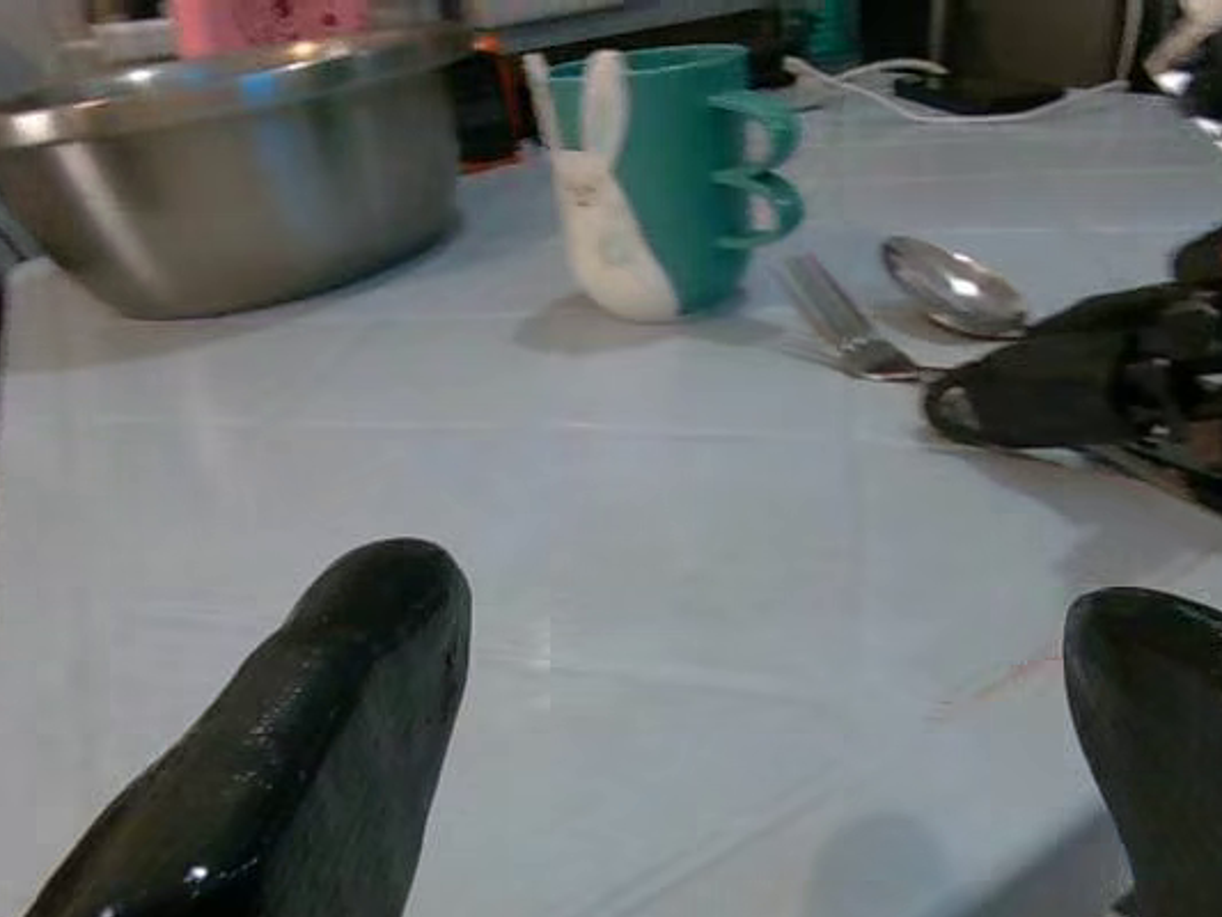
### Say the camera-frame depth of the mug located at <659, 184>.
roughly 13.3 inches

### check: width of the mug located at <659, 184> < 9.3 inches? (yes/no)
yes

